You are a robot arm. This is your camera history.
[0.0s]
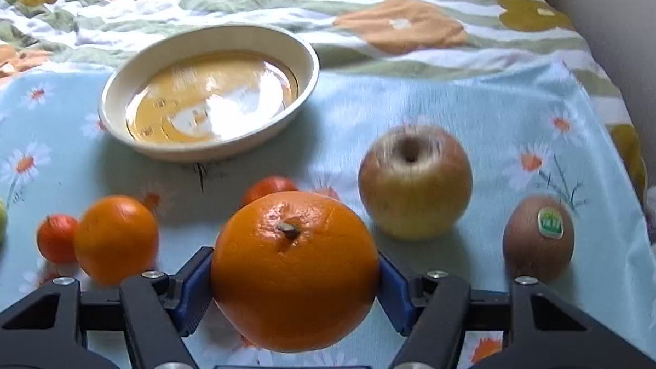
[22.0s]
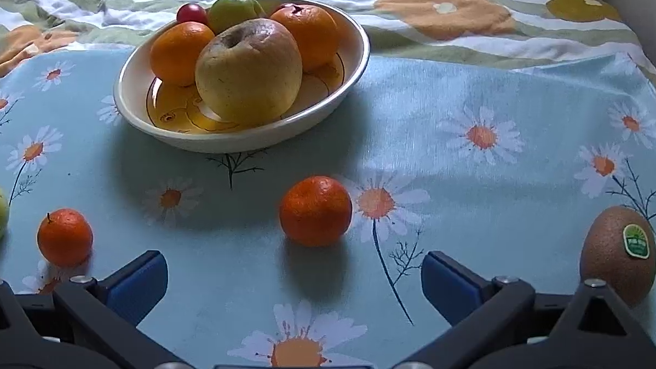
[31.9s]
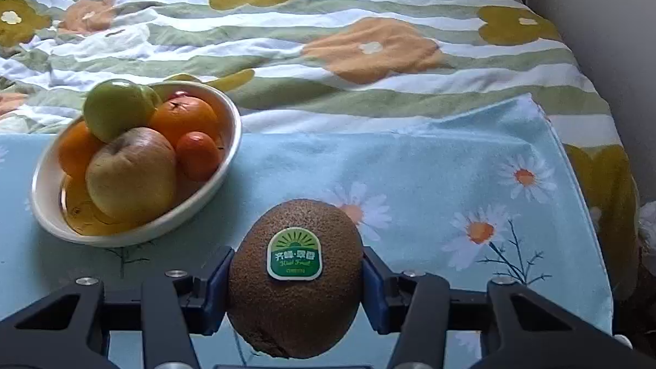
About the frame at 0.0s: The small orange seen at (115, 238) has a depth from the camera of 226 mm.
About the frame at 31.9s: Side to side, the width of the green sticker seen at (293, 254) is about 17 mm.
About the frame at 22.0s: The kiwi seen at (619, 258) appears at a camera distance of 154 mm.
